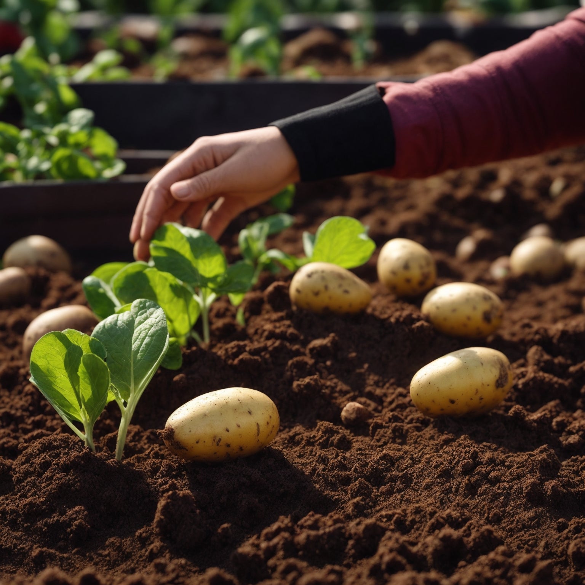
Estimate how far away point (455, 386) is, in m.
1.852
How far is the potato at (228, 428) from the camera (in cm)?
169.4
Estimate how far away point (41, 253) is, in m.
2.820
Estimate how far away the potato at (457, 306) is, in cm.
219.9
